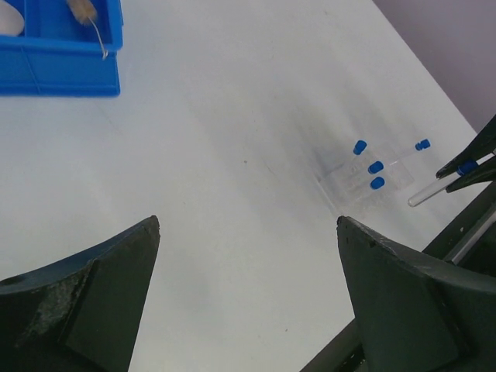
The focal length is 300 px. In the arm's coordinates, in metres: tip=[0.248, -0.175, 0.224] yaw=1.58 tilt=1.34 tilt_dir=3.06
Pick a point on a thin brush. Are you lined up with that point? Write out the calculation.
Thin brush: pixel (87, 13)
Spot straight below the gripper: (185, 283)
Error right in the picture ≈ -0.150 m
Error up in the picture ≈ 0.297 m
Picture right, in the arm's axes = (cos(yaw), sin(yaw)) = (cos(1.58), sin(1.58)) = (-0.009, 1.000)
Picture up, in the arm's axes = (-sin(yaw), cos(yaw)) = (-1.000, -0.009)
Move = error right × picture right + error up × picture up = -0.150 × (-0.009, 1.000) + 0.297 × (-1.000, -0.009) = (-0.296, -0.153) m
New position = tip + move = (0.248, -0.175) + (-0.296, -0.153) = (-0.048, -0.328) m
Length of the move = √((-0.296)² + (-0.153)²) = 0.333 m
Lined up (within 0.02 m)? 0.333 ≥ 0.02, so no
